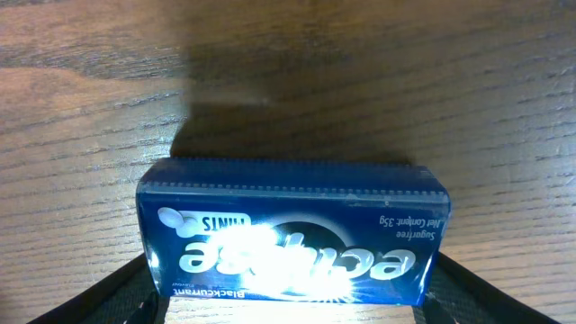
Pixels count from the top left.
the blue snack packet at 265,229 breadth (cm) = 3.9
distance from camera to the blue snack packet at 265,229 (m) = 0.073
